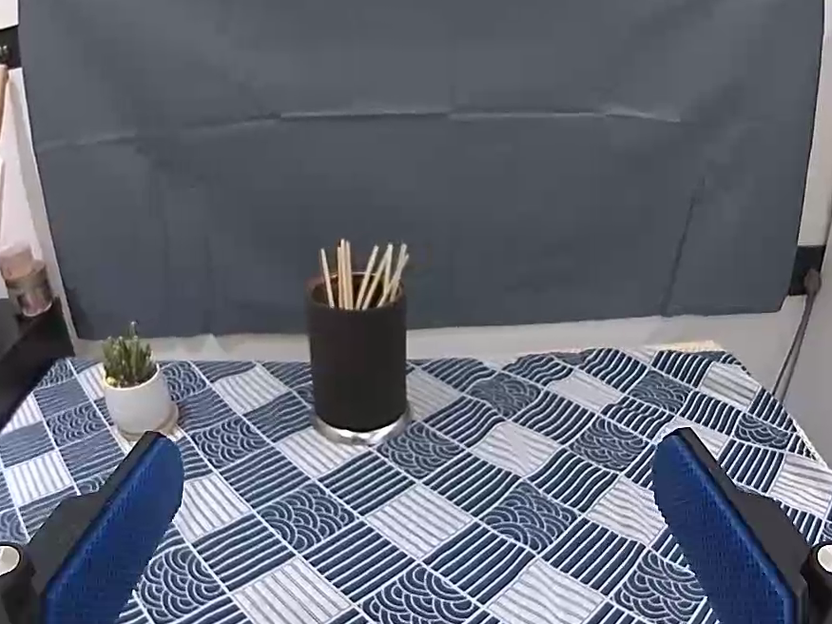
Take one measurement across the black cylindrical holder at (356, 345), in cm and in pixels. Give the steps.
Physical size ≈ 10.1 cm
Opposite edges: (310, 357), (405, 356)
Size in pixels = √((405 − 310)² + (357 − 356)²) = 95 px
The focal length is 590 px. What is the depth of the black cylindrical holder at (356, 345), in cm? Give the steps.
Distance = focal length × physical size ÷ size in pixels = 590 × 10.1 ÷ 95 = 62.7 cm
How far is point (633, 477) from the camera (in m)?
0.558
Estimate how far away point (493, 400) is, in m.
0.700
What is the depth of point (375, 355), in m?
0.596
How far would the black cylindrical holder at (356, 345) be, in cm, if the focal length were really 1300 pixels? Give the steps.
Distance = focal length × physical size ÷ size in pixels = 1300 × 10.1 ÷ 95 = 138.2 cm
